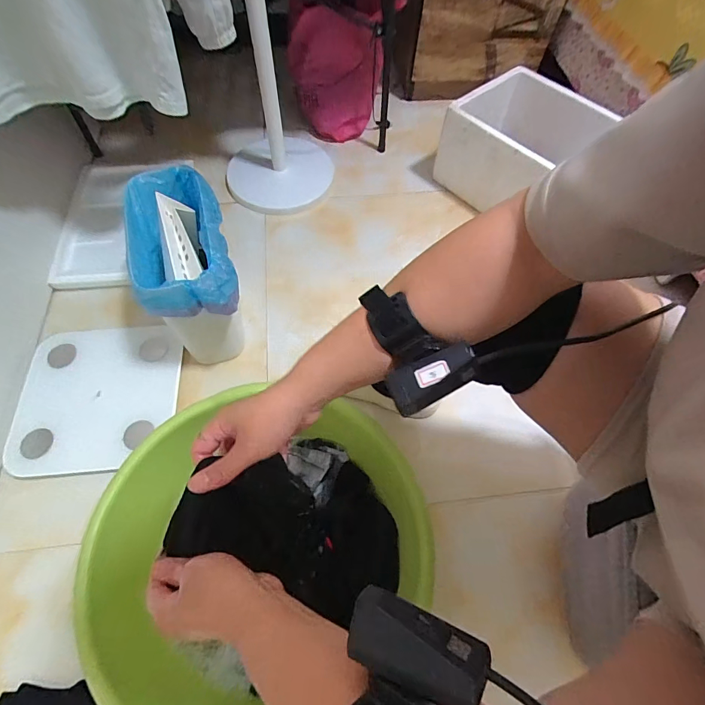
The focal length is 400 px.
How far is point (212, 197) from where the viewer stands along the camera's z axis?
2.295 feet

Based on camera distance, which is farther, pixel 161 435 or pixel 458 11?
pixel 458 11

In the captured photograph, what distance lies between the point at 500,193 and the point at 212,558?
92.8cm

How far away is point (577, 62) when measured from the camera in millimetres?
1088

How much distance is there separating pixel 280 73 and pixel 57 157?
0.603 meters

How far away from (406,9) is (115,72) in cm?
74.8

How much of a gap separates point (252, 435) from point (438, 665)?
20.9cm

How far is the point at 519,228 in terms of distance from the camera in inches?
10.82

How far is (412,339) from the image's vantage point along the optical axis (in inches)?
12.31

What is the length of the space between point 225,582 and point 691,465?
30.1 cm

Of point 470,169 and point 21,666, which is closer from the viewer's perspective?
point 21,666

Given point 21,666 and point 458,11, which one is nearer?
point 21,666

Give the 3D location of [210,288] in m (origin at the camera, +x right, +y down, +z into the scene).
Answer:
(-0.217, -0.098, 0.612)

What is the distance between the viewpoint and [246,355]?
0.842 meters

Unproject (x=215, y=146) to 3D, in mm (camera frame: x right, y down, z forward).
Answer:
(-379, -572, 1111)

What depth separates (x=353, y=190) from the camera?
1064mm

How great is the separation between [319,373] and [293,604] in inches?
6.58

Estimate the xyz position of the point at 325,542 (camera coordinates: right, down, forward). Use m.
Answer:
(-0.041, 0.290, 0.611)

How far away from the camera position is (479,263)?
0.927 ft

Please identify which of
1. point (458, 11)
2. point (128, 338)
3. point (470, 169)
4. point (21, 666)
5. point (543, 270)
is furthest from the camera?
point (458, 11)

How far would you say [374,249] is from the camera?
96.5cm

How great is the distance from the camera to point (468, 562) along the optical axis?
26.44 inches

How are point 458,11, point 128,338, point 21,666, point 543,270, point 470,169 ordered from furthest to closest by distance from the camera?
point 458,11 > point 470,169 > point 128,338 > point 21,666 > point 543,270
